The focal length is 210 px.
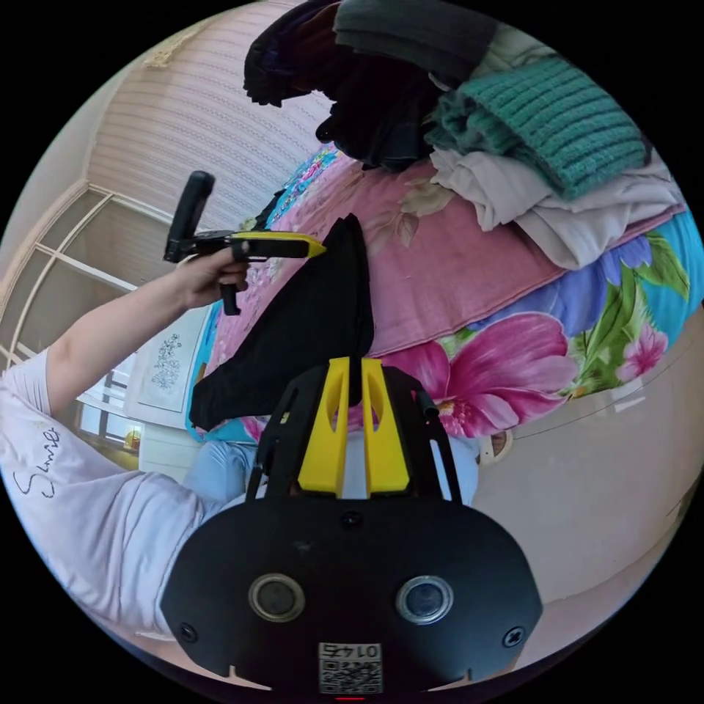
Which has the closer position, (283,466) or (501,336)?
(283,466)

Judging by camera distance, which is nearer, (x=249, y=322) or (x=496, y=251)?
(x=496, y=251)

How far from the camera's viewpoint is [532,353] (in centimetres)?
12.1

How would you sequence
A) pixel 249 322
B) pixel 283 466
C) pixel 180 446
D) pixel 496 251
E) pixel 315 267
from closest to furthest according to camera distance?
pixel 283 466 → pixel 496 251 → pixel 315 267 → pixel 249 322 → pixel 180 446

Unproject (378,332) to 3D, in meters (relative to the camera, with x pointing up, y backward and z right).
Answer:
(0.024, -0.206, 0.029)

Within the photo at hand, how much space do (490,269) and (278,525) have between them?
0.198 m

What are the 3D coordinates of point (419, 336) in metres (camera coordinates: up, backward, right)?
(0.018, -0.178, 0.063)

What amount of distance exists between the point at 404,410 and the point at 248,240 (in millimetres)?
248

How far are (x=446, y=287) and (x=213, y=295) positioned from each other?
0.982 ft

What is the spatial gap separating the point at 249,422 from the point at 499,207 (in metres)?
0.542

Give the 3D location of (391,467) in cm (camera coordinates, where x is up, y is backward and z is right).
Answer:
(-3.7, -6.2, 1.4)

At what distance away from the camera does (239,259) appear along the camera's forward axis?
0.712ft

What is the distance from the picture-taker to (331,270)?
272 mm

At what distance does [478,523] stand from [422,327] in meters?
0.158

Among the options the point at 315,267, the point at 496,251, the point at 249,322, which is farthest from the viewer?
the point at 249,322

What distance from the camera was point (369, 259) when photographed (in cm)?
23.1

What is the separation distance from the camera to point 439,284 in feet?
0.549

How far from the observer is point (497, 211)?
98mm

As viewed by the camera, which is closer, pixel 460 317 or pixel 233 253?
pixel 460 317

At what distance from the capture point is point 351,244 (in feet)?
0.812

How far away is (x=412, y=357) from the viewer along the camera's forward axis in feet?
0.605

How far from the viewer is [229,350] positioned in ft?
2.068
